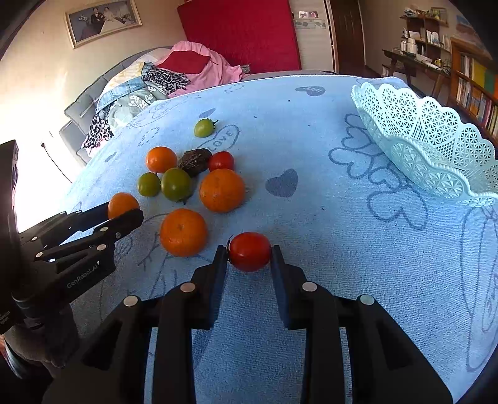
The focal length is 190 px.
1. Making a collage where they overlap and the real depth order is kept, which of the dark wrinkled fruit at column 194, row 162 or the round red tomato at column 249, row 249 goes behind?
the dark wrinkled fruit
2. Pulled directly away from the camera, would the round red tomato at column 249, row 249 lead the way ahead of the dark wrinkled fruit at column 194, row 162?
no
